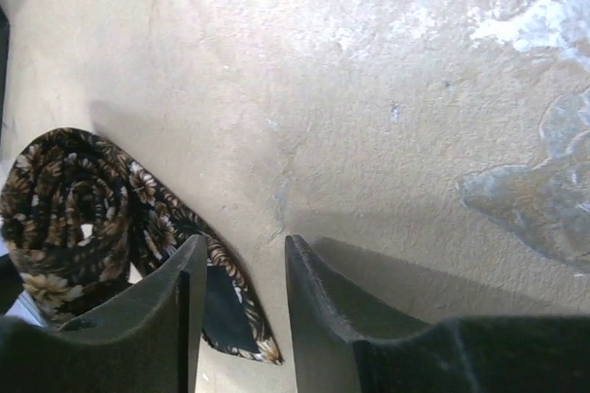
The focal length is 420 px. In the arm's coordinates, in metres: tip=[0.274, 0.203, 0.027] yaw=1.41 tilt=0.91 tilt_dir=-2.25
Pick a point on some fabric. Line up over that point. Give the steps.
Fabric: at (94, 217)
Going straight down, the gripper lands at: (281, 224)
Gap right in the image ≈ -0.110 m
Gap up in the image ≈ -0.033 m
Image right, in the arm's axes = (cos(yaw), sin(yaw)) = (cos(1.41), sin(1.41)) = (0.160, 0.987)
Image up, in the arm's axes = (-sin(yaw), cos(yaw)) = (-0.987, 0.160)
Move = gap right · image right + gap up · image up = -0.110 · (0.160, 0.987) + (-0.033) · (-0.987, 0.160) = (0.015, -0.114) m
New position = tip + move = (0.274, 0.203) + (0.015, -0.114) = (0.289, 0.089) m
Distance to move = √(0.015² + (-0.114)²) = 0.115 m
Lined up already (within 0.02 m)? 0.115 ≥ 0.02, so no
